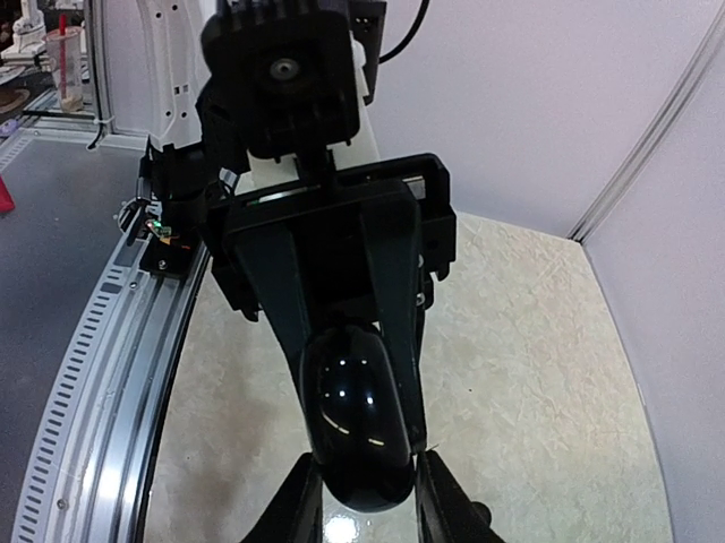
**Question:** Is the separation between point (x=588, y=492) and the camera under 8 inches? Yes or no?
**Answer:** no

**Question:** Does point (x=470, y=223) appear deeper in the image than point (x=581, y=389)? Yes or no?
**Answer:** yes

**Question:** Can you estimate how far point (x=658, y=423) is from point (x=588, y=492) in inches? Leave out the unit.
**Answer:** 8.8

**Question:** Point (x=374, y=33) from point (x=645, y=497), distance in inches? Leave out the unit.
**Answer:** 25.9

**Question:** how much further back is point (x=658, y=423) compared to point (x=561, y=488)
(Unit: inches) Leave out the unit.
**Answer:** 3.6

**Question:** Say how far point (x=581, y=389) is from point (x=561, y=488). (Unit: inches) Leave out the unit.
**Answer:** 6.5

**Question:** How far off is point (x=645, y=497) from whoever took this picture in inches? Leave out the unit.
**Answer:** 15.7

